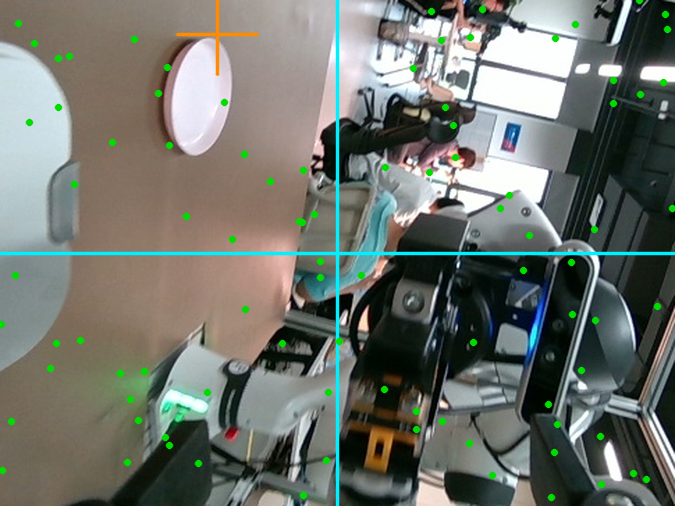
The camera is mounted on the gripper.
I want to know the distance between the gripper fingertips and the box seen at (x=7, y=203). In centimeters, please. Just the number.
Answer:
33.5
